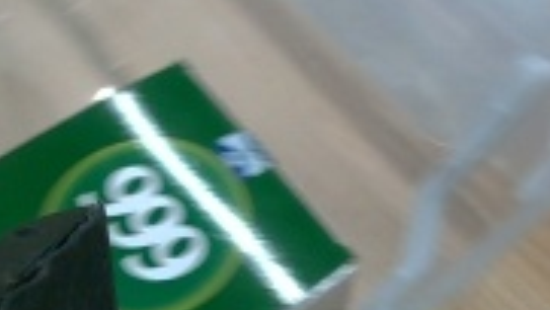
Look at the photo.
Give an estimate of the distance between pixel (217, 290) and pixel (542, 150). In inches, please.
The distance is about 7.1 in.

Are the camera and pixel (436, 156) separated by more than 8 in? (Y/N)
Y.

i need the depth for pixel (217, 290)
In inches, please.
Around 6.9 in.

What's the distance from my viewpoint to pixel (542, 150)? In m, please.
0.288 m or so.

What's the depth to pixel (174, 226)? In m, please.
About 0.184 m from the camera.

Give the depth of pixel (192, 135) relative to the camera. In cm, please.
Somewhere near 19.8 cm.

